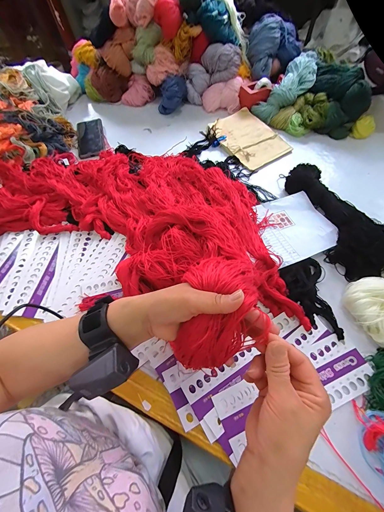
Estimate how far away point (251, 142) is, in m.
0.632
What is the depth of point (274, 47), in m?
0.635
